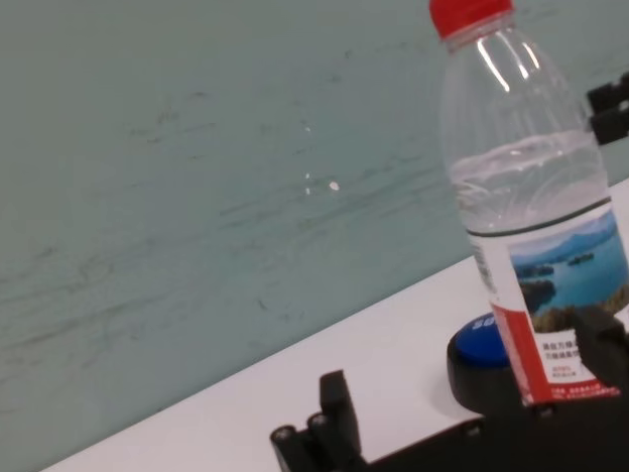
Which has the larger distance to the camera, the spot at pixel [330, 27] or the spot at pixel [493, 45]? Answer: The spot at pixel [330, 27].
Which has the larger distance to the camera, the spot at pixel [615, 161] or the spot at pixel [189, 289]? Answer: The spot at pixel [615, 161].
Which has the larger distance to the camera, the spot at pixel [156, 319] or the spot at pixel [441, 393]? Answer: The spot at pixel [156, 319].
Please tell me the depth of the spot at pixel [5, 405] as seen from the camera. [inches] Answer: 19.2 in.
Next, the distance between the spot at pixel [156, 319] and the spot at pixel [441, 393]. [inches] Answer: 10.1 in.
